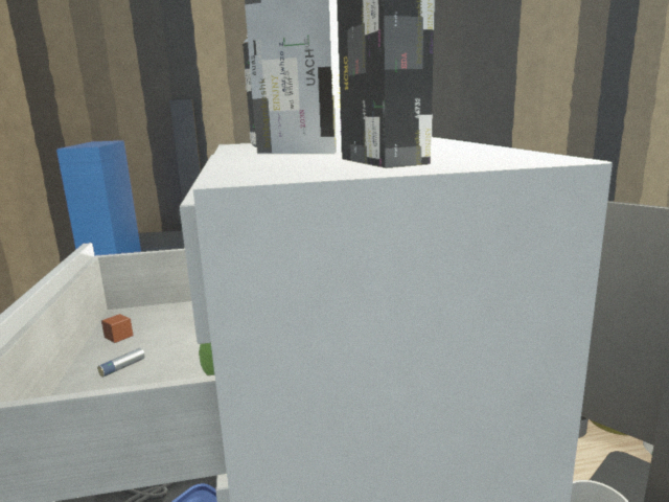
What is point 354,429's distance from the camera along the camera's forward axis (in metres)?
0.385

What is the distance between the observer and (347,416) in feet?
1.250

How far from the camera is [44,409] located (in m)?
0.351

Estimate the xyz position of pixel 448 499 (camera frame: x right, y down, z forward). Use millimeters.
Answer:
(100, 216, 423)

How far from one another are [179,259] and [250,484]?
0.421 m

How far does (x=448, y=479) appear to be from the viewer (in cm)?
41.7

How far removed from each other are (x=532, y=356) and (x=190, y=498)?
0.518 metres

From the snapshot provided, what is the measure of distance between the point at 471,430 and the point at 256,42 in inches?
16.95

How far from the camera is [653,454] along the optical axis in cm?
75.5

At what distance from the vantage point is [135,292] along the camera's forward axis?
0.729 meters

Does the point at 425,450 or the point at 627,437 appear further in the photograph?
the point at 627,437

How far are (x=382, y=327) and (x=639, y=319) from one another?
585mm

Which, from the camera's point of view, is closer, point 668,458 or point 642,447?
point 668,458

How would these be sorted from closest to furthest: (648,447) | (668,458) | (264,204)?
(264,204)
(668,458)
(648,447)

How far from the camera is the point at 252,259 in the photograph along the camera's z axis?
1.090 feet

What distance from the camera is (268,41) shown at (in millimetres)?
505

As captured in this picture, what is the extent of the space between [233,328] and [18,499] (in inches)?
8.42

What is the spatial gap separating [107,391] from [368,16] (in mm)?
343

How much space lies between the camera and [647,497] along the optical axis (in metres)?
0.776

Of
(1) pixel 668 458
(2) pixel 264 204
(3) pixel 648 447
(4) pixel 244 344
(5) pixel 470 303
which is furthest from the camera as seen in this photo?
(3) pixel 648 447

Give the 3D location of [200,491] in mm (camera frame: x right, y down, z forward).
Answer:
(-188, 336, 682)

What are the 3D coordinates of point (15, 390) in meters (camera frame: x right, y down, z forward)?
(-0.287, 0.125, 0.437)

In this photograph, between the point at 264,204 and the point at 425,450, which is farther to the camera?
the point at 425,450
